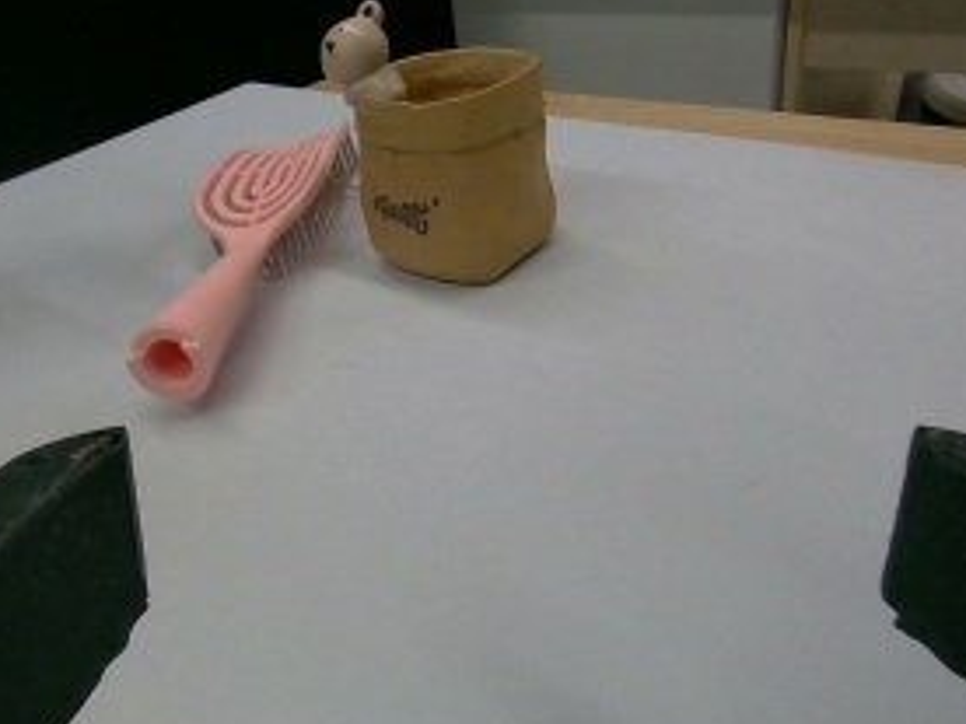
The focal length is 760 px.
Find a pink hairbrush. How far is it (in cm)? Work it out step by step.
Position in the image: (267, 201)
Endpoints: (197, 218), (278, 279)
Size in the image = √((278 − 197)² + (279 − 218)²) = 101 px
True size ≈ 4.9 cm
Depth = focal length × true size ÷ size in the image = 760 × 4.9 ÷ 101 = 36.9 cm
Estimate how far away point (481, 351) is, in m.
0.278
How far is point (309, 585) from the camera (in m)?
0.204
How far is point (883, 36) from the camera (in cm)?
125.4
